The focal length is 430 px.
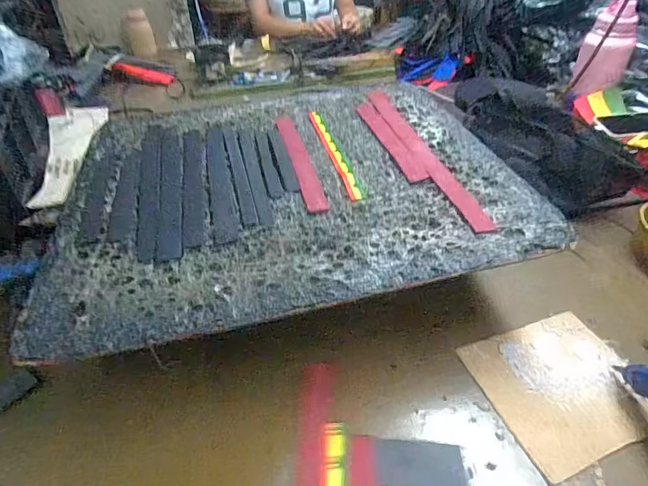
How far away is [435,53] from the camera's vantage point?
3.624ft

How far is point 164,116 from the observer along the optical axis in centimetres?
75.7

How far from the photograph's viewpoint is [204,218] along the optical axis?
20.49 inches

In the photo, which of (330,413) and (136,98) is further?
(136,98)

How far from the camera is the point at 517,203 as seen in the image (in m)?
0.49

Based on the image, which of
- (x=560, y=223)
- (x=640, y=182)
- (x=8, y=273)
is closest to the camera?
(x=560, y=223)

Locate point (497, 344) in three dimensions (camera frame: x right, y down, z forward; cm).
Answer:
(20.7, 12.1, 51.9)

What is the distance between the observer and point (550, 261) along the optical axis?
62.6cm

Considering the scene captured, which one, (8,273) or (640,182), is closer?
(8,273)

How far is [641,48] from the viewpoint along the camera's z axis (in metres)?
0.90

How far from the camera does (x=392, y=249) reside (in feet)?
1.48

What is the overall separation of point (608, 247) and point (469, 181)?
0.28m

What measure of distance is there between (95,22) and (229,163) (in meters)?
1.07

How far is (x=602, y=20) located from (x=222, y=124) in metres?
0.72

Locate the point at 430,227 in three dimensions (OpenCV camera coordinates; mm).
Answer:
(116, -17, 471)

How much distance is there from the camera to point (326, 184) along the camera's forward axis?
0.56 metres

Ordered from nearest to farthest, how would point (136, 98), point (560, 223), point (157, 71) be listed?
1. point (560, 223)
2. point (136, 98)
3. point (157, 71)

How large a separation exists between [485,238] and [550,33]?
83.4cm

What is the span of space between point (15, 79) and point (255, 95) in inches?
22.10

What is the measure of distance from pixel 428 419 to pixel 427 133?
38.7 centimetres

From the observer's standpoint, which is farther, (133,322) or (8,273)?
(8,273)

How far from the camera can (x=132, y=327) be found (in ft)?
1.35

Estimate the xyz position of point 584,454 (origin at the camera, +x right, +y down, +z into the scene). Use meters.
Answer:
(0.254, 0.205, 0.421)
